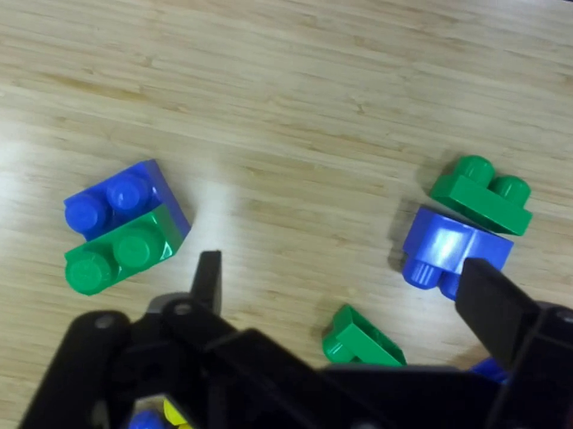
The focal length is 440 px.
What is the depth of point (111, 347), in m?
0.098
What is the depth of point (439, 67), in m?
0.322
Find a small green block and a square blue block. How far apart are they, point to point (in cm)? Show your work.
Small green block: at (356, 343), depth ≈ 33.0 cm
Square blue block: at (443, 242), depth ≈ 31.2 cm
Offset across the image ≈ 9.7 cm
Depth offset = 33.0 - 31.2 = 1.8 cm
Total distance = √(offset across the image² + depth offset²) = √(9.7² + 1.8²) = 9.9 cm
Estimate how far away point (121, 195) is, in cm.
28.1
